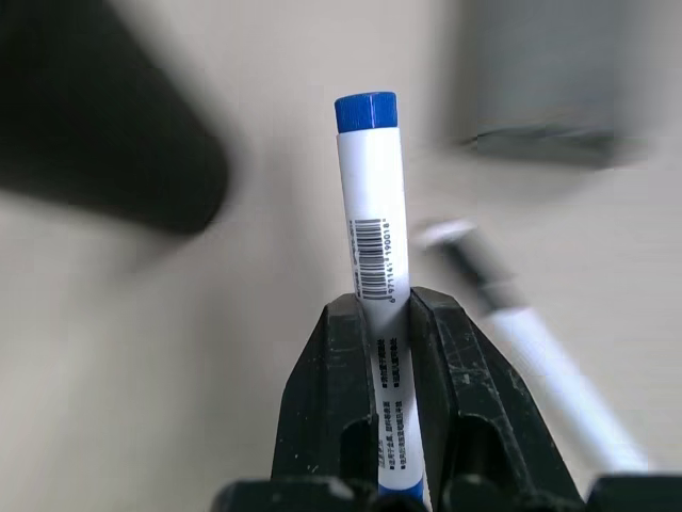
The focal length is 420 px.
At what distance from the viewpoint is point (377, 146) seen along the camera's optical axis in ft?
0.28

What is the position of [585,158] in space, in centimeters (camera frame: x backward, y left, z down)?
(-16.1, -9.5, -3.9)

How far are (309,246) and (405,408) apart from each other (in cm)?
9.5

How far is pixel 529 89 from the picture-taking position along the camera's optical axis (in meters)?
0.15

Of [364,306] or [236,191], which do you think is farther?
[236,191]

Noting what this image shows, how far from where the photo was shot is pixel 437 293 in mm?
94

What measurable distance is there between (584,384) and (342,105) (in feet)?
0.46

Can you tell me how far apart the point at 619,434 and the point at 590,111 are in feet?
0.39

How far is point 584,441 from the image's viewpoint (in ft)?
0.51

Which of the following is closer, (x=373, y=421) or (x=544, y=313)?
(x=373, y=421)

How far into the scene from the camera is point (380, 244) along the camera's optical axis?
89 mm

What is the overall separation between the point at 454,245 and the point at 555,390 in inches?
2.65

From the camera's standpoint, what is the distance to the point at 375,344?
0.309 ft

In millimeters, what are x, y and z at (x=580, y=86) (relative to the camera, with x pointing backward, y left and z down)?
(-148, -85, -61)

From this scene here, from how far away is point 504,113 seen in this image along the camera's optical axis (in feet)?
0.50

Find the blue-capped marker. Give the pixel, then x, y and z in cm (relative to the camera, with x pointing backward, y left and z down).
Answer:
(373, 245), at (-9.0, -0.7, -0.3)

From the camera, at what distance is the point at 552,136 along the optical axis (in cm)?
15.1

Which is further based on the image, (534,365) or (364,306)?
(534,365)
